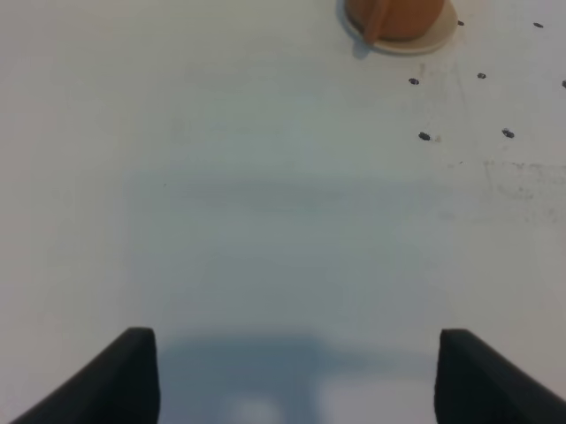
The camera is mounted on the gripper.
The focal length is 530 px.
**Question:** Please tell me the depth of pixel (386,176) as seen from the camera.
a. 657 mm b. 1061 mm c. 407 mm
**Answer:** c

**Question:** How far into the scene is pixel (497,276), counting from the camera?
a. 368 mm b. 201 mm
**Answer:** a

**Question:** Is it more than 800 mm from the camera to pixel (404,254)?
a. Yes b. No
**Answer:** b

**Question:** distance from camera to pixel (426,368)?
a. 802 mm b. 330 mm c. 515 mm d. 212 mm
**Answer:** b

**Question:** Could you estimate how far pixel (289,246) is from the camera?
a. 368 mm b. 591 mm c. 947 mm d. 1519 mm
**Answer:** a

